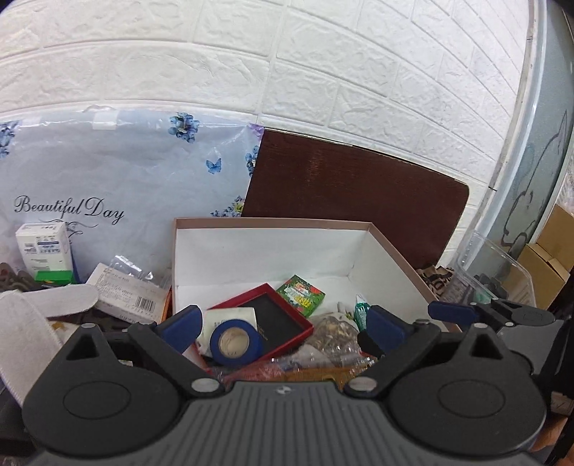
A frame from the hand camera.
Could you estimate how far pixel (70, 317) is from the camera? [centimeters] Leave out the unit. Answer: 20.9
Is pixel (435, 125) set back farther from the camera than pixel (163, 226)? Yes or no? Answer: Yes
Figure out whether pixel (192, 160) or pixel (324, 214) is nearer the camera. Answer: pixel (192, 160)
